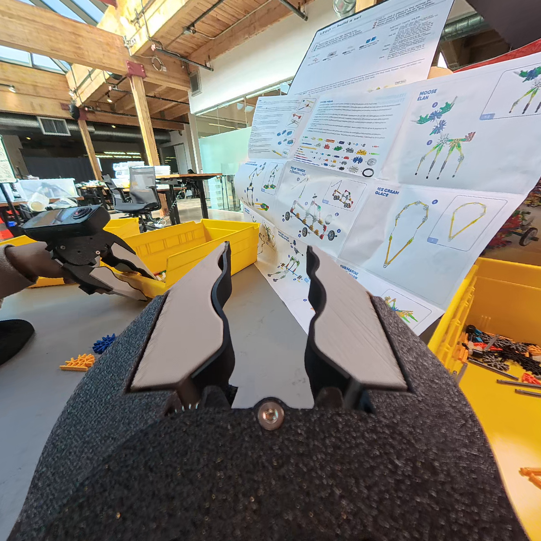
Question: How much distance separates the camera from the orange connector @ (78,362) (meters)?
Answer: about 0.293 metres

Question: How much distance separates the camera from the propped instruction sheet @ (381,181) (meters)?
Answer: about 0.370 metres

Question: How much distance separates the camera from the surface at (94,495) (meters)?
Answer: about 0.041 metres

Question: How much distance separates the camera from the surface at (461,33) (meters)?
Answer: about 2.501 metres

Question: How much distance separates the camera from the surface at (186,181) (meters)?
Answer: about 3.470 metres

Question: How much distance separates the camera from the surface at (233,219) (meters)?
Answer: about 4.641 metres

